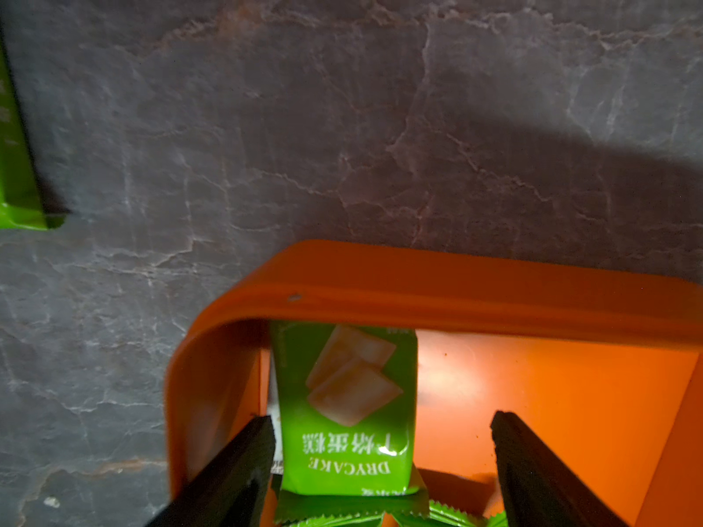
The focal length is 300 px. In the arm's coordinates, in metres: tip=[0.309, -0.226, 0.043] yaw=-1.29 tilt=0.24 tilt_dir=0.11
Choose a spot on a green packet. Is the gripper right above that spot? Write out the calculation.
Green packet: pixel (344, 368)
Where the gripper would land: (384, 427)
Error right in the image ~ -0.013 m
Error up in the image ~ 0.020 m
Image right, in the arm's axes = (cos(yaw), sin(yaw)) = (cos(-1.29), sin(-1.29)) = (0.277, -0.961)
Image up, in the arm's axes = (-sin(yaw), cos(yaw)) = (0.961, 0.277)
Move = error right * image right + error up * image up = -0.013 * (0.277, -0.961) + 0.020 * (0.961, 0.277) = (0.016, 0.018) m
Target = tip + move = (0.309, -0.226) + (0.016, 0.018) = (0.325, -0.208) m
Distance to move = sqrt(0.016**2 + 0.018**2) = 0.024 m
Lined up (within 0.02 m)? 0.024 >= 0.02, so no
